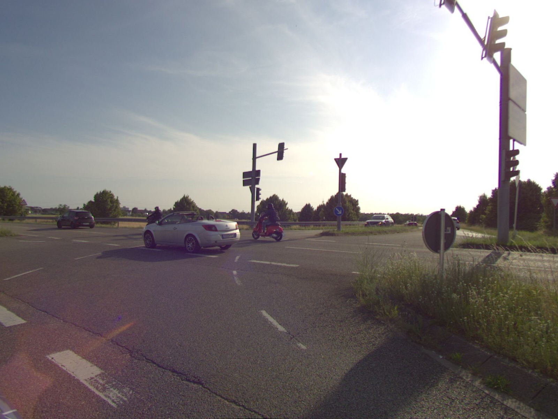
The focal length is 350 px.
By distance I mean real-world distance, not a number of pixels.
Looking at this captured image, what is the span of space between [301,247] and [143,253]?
19.1 ft

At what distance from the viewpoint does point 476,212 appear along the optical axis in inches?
2596

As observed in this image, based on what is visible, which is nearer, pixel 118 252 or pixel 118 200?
pixel 118 252

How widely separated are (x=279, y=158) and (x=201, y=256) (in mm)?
18209

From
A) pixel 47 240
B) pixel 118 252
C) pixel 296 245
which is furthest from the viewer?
pixel 47 240

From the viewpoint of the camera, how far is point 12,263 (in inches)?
374

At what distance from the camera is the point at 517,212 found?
49.3m

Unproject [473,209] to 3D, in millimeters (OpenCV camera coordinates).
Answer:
(35662, 45, 66524)

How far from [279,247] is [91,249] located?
729cm

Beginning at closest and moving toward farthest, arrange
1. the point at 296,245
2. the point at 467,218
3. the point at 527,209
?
1. the point at 296,245
2. the point at 527,209
3. the point at 467,218

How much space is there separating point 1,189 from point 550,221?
72.3m

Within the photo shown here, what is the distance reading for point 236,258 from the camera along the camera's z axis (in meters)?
10.6

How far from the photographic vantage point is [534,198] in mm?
48564

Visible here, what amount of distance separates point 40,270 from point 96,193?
151 feet

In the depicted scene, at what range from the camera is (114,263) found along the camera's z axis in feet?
31.7

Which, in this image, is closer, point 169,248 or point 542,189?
point 169,248

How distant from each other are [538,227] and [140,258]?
151ft

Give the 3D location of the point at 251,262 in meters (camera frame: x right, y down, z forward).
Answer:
(-0.79, 1.43, 9.72)

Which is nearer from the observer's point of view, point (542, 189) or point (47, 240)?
point (47, 240)

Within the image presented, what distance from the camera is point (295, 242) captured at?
624 inches

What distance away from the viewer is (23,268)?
28.2 feet

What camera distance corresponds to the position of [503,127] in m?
13.6

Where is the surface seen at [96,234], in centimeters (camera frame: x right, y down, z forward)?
(-1188, 159, 2191)
